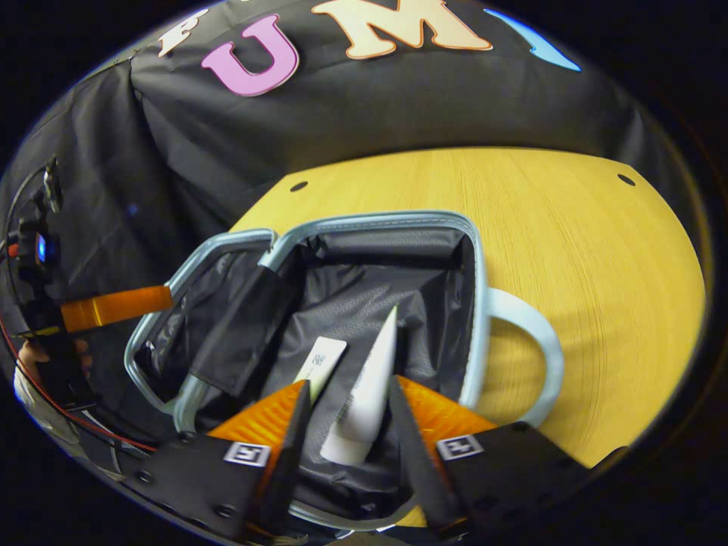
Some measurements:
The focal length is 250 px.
The surface at x=372, y=221 appears at a camera distance of 26.6 cm.
Comparing the surface at x=431, y=173 with the surface at x=389, y=149, the object at greater depth is the surface at x=389, y=149.
Seen from the camera, the surface at x=181, y=233 lies at a depth of 65.3 cm.
